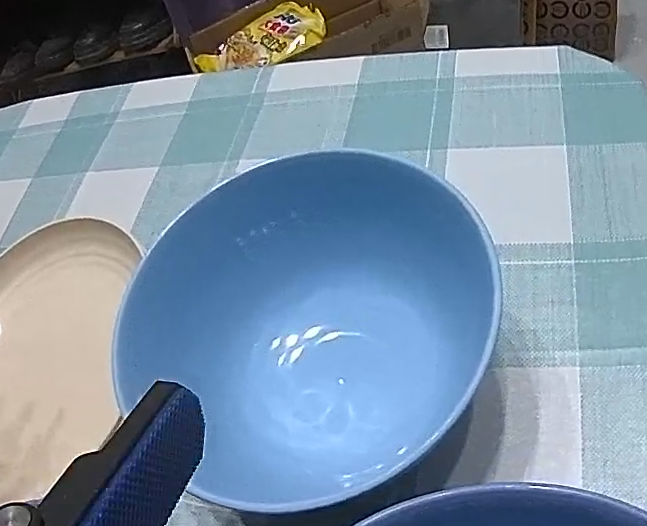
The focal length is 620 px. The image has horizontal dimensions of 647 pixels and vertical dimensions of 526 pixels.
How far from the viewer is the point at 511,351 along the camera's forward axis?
29.6 cm

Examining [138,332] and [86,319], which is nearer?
[138,332]

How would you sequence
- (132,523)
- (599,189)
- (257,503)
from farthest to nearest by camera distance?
(599,189) → (257,503) → (132,523)

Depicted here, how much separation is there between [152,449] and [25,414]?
31.2 cm

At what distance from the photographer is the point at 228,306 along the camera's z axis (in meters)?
0.314

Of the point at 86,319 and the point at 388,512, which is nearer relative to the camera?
the point at 388,512

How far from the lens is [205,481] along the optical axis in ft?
0.731

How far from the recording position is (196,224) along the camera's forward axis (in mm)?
297

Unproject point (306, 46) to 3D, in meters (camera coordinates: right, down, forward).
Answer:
(-0.029, -0.279, 0.768)

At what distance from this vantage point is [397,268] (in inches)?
12.15

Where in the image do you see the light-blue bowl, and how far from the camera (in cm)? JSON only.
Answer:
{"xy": [308, 318], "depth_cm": 33.7}

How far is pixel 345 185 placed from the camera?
296mm

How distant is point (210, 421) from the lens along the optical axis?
0.280 m

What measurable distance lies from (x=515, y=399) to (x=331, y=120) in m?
0.243

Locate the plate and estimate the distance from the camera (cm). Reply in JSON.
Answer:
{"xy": [44, 359], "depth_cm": 37.3}

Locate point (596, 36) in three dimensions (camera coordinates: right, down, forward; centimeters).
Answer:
(46.6, -39.8, 94.6)

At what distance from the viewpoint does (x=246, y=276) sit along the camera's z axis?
31.8cm

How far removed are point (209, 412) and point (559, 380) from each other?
169mm

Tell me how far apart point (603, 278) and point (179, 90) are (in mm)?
384
